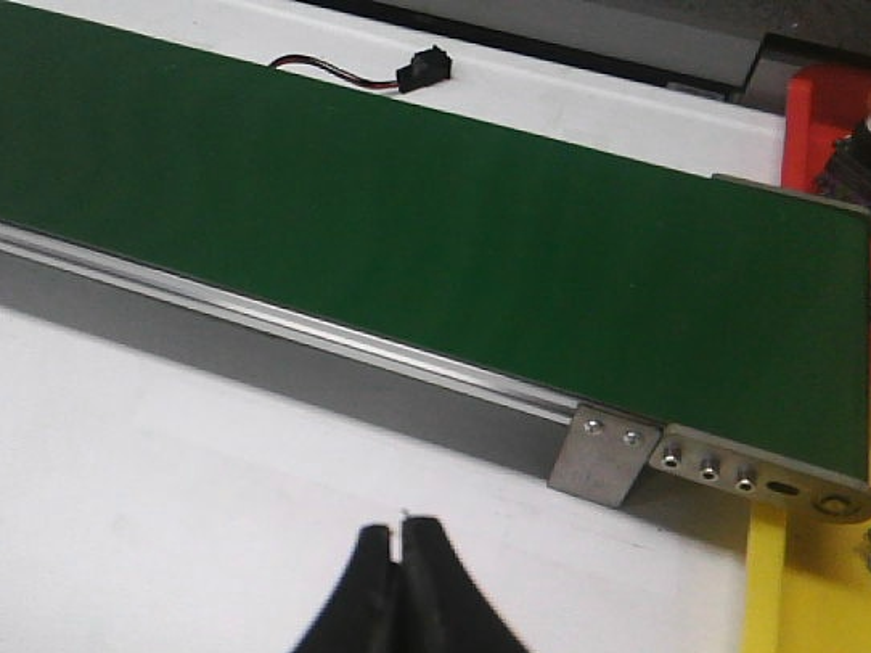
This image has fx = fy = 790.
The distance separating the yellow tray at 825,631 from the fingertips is 0.289m.
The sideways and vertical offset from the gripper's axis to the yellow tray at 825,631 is 0.175m right and 0.148m down.
